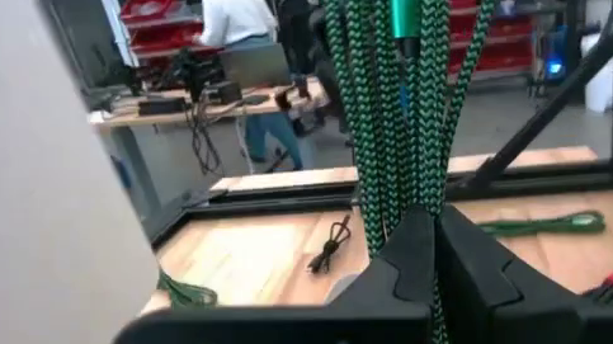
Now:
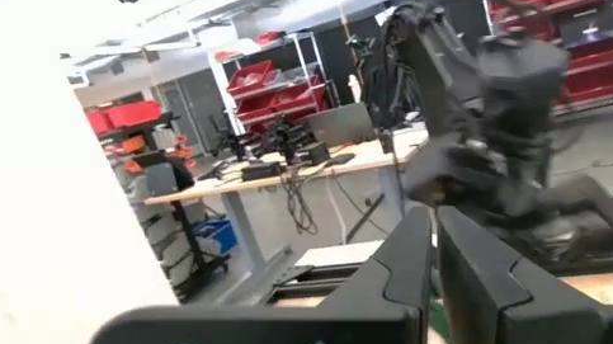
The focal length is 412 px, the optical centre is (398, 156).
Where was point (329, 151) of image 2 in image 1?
[241, 92]
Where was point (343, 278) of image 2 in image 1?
[259, 201]
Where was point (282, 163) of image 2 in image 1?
[187, 99]
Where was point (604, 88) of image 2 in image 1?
[513, 60]
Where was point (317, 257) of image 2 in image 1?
[232, 183]
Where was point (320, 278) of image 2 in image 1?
[236, 200]
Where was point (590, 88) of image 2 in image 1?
[502, 59]
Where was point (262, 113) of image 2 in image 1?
[161, 48]
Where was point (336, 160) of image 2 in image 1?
[249, 101]
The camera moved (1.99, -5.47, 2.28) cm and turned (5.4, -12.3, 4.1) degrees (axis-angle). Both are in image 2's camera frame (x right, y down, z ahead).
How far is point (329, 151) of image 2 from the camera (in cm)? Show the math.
Same point in image 1: (241, 92)
Lens distortion: small
Corrected for the turn = (241, 92) rotated by (-5.4, 12.3, -4.1) degrees = (334, 141)
Parallax in y = 141 − 151 = -10 px
Pixels from centre = 141 − 156 = -15 px
Depth = (focal length × move down − pixels from centre × move ahead) ÷ parallax = (412 × (-5.47) − (-15) × 2.28) ÷ (-10) = (-2253.64 − (-34.2)) ÷ (-10) = -2219.44 ÷ (-10) = 221.9 cm
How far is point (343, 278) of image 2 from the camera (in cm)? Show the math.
Same point in image 1: (259, 201)
Lens distortion: small
Corrected for the turn = (259, 201) rotated by (-5.4, 12.3, -4.1) degrees = (356, 244)
Parallax in y = 244 − 278 = -34 px
Pixels from centre = 244 − 156 = 88 px
Depth = (focal length × move down − pixels from centre × move ahead) ÷ parallax = (412 × (-5.47) − 88 × 2.28) ÷ (-34) = (-2253.64 − 200.64) ÷ (-34) = -2454.28 ÷ (-34) = 72.2 cm
